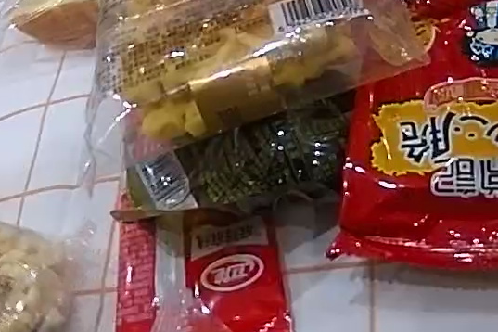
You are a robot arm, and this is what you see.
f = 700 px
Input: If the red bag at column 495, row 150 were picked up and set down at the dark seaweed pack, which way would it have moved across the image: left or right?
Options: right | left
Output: left
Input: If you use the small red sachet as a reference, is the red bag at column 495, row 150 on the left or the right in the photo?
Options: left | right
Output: right
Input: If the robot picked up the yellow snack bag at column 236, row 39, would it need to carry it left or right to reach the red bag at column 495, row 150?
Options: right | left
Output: right
